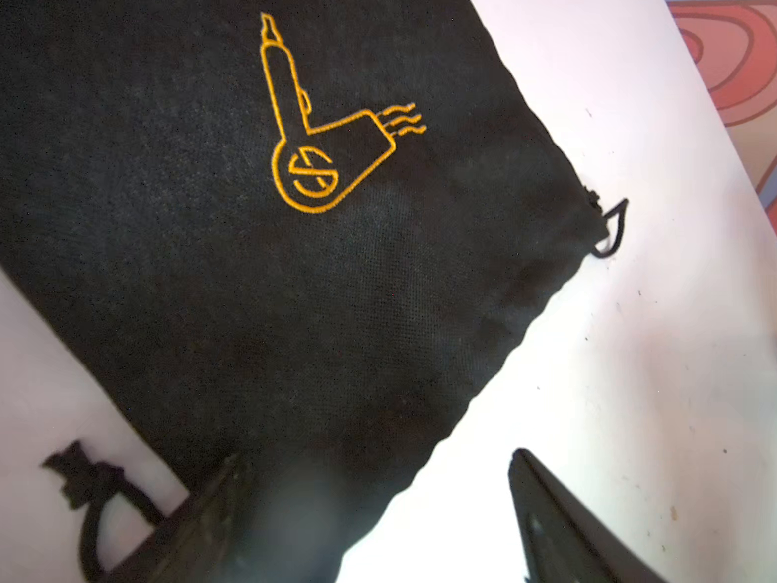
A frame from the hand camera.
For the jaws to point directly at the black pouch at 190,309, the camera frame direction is up.
